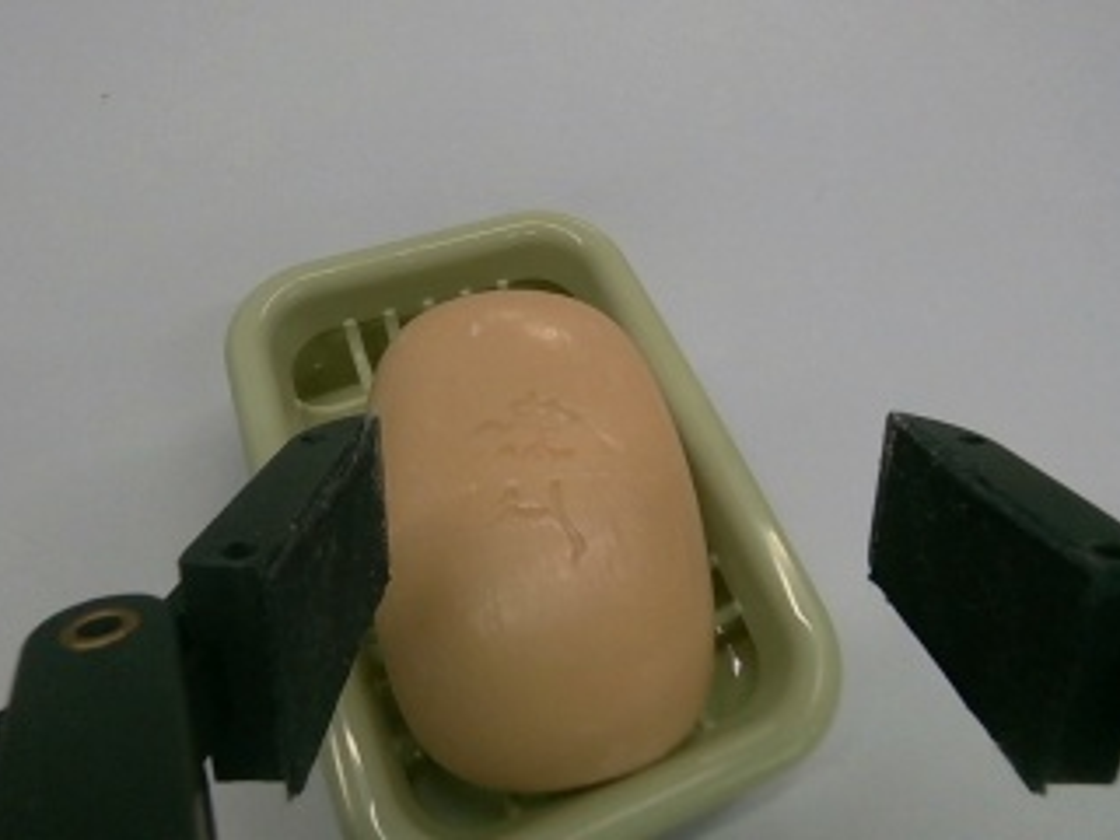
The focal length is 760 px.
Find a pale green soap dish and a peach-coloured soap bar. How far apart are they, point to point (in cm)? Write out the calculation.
Pale green soap dish: pixel (320, 320), depth ≈ 15.7 cm
Peach-coloured soap bar: pixel (547, 607), depth ≈ 11.0 cm
Offset across the image ≈ 6.7 cm
Depth offset = 15.7 − 11.0 = 4.7 cm
Straight-line distance = √(offset across the image² + depth offset²) = √(6.7² + 4.7²) = 8.2 cm
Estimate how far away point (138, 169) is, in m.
0.207
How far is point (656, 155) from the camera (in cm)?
22.6
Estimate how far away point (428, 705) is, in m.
0.112
